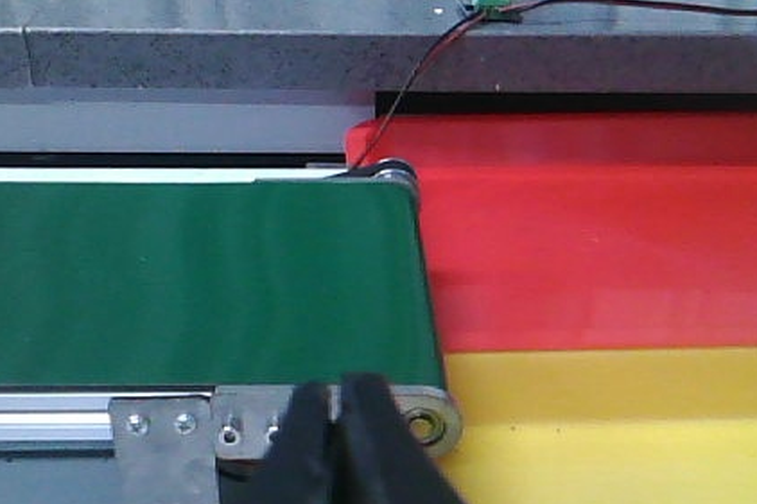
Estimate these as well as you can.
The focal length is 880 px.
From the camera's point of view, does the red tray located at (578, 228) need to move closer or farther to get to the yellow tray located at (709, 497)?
closer
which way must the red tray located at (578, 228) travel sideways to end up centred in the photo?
left
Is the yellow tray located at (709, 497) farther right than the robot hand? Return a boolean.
true
